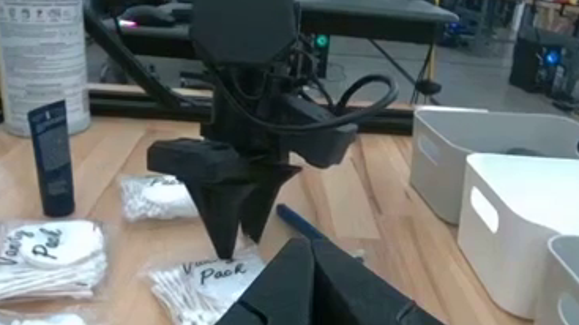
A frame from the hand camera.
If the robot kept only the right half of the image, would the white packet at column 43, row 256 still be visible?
no

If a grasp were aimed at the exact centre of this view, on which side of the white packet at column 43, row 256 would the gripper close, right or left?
right

